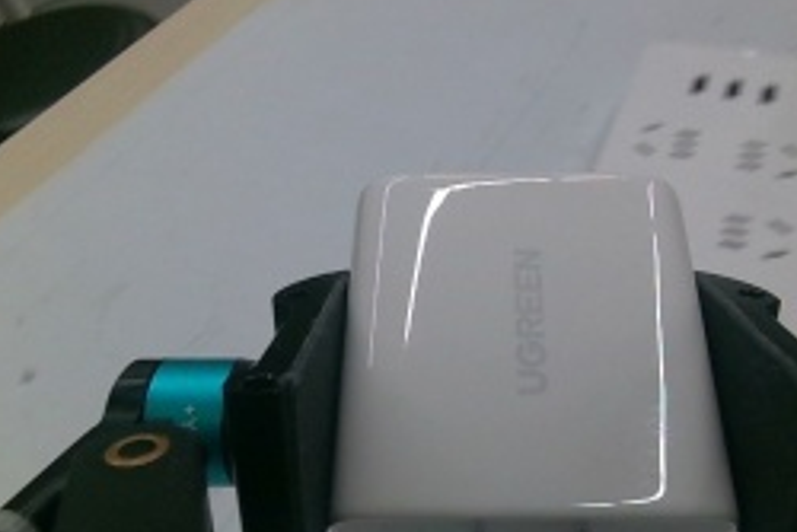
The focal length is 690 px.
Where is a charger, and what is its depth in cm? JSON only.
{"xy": [533, 434], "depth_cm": 9.0}
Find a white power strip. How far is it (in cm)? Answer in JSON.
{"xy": [725, 129], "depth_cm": 27.6}
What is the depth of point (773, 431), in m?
0.079
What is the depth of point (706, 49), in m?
0.309
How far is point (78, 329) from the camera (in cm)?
28.5
